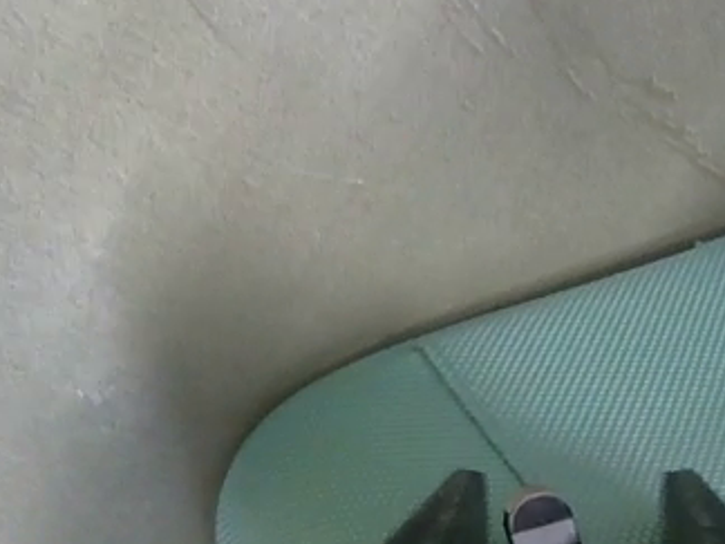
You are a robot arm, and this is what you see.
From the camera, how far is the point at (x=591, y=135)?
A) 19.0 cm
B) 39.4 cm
A)
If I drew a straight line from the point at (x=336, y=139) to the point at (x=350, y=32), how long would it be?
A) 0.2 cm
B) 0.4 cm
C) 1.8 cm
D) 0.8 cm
C)
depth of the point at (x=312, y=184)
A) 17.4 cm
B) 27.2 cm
A)
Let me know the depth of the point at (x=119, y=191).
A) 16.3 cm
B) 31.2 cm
A)
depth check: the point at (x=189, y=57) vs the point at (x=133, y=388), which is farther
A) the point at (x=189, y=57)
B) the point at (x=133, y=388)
B)
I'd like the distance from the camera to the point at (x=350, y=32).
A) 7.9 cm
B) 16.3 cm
B)
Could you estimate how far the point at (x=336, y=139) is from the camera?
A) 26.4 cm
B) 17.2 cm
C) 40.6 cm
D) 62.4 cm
B)
